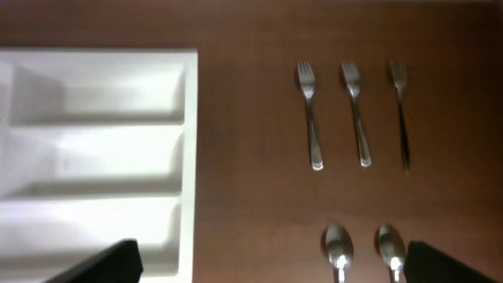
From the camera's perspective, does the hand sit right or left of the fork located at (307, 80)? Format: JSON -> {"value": "left"}
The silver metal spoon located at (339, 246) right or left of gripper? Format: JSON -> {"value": "right"}
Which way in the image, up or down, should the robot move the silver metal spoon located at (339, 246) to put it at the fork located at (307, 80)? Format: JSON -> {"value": "up"}
